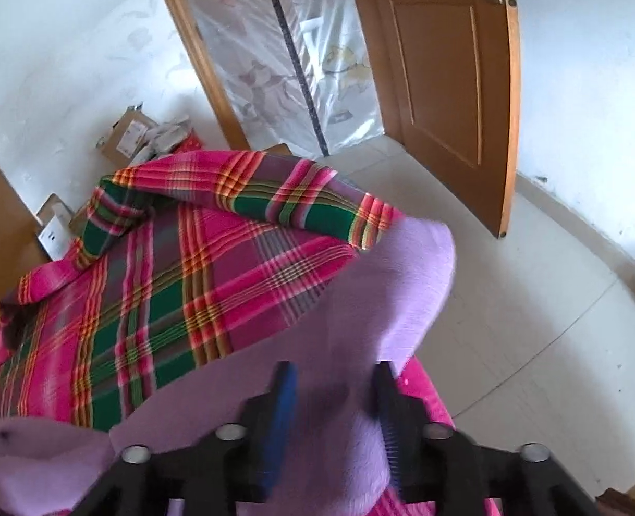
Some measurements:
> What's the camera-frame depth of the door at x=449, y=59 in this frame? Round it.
86 centimetres.
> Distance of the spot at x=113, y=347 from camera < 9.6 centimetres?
No.
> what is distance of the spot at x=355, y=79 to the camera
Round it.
156 centimetres.
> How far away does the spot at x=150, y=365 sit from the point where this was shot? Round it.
21 centimetres.
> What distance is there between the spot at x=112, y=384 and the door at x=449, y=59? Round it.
118 centimetres.
